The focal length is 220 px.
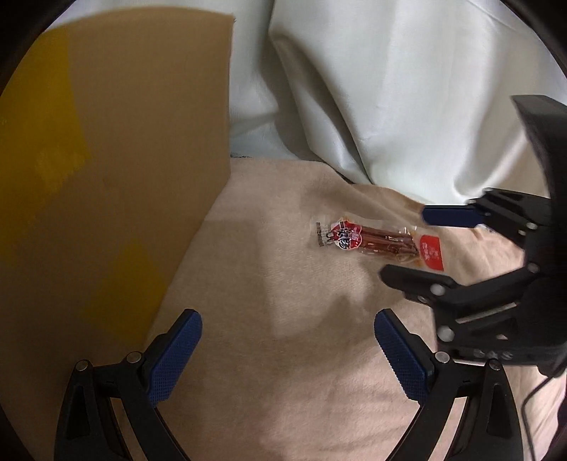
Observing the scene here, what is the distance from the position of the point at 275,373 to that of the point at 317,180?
164 millimetres

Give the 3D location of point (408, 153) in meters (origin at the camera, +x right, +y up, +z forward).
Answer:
(0.136, 0.096, 0.197)

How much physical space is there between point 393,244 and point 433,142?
136mm

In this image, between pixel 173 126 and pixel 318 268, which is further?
pixel 318 268

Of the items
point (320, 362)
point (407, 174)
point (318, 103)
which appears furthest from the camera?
point (407, 174)

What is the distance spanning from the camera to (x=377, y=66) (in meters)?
0.126

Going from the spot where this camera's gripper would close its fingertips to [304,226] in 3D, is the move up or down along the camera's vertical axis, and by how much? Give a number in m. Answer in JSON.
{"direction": "up", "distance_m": 0.047}

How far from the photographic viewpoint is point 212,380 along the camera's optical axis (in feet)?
0.302

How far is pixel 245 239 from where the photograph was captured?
0.153 meters

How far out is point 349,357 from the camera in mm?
106

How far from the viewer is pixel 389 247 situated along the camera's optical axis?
0.160 meters

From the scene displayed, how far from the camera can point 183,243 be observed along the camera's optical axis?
5.56 inches

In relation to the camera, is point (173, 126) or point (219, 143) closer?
point (173, 126)

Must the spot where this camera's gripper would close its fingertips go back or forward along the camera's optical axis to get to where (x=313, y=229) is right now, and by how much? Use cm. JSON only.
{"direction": "forward", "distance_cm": 3.2}

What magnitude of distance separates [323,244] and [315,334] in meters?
0.065

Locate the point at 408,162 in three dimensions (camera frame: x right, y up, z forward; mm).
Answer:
(139, 88, 204)

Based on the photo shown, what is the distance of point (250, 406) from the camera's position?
0.085 m

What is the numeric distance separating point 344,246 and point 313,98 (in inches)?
5.37

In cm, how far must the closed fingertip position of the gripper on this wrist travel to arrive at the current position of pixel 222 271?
4.3

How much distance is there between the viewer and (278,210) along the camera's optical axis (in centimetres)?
17.2

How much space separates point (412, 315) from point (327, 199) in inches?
4.59

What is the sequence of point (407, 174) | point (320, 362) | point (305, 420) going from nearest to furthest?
point (305, 420) < point (320, 362) < point (407, 174)

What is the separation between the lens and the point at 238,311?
120mm

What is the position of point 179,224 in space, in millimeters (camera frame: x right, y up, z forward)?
(-68, 11, 132)

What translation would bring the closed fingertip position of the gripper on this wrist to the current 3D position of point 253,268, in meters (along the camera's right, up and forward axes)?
(-0.019, 0.018, 0.008)

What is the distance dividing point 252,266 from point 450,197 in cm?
25.8
